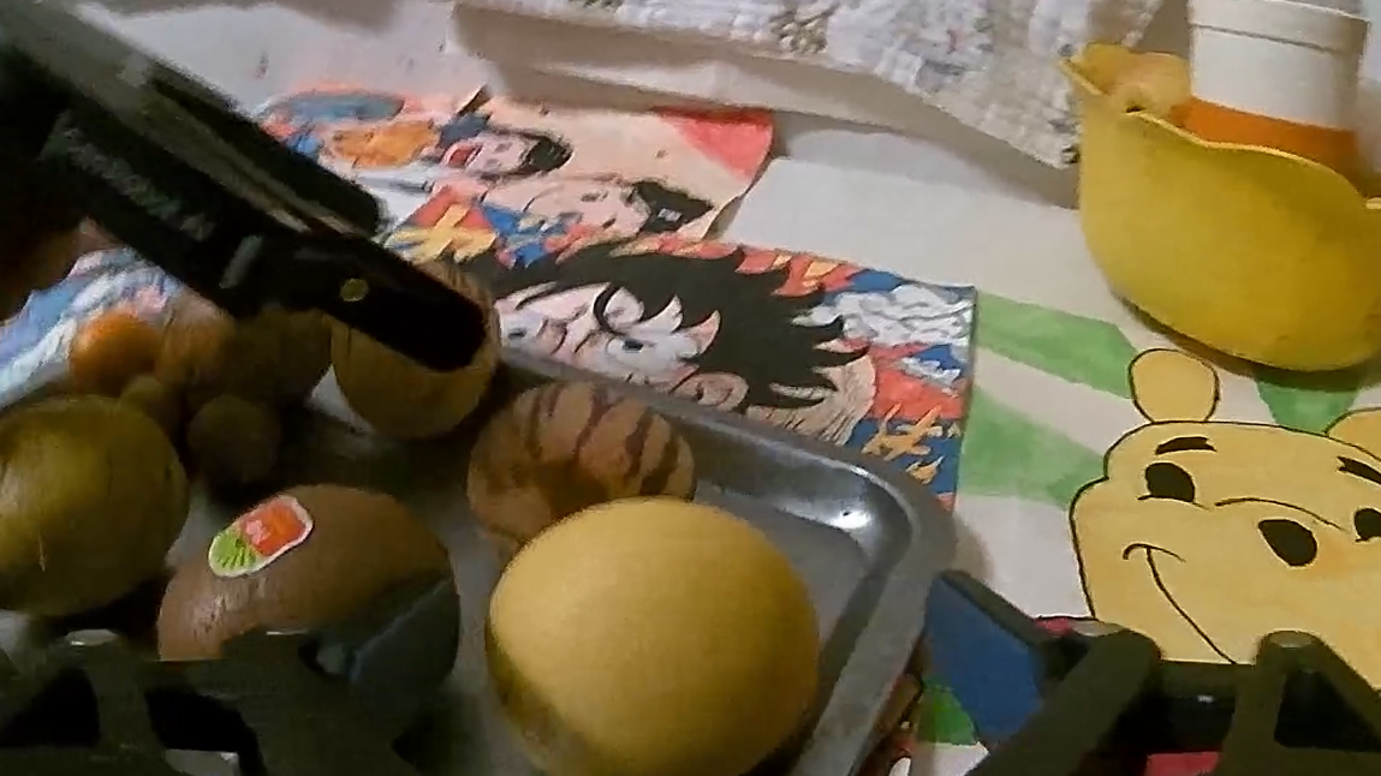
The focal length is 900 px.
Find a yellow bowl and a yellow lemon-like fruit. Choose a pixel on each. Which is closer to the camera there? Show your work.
Yellow bowl: pixel (1254, 252), depth ≈ 28.8 cm
Yellow lemon-like fruit: pixel (653, 632), depth ≈ 13.9 cm
Depths: 13.9 < 28.8
Closer: yellow lemon-like fruit
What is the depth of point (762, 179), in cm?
49.9
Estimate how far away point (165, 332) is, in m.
0.258
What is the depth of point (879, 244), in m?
0.426
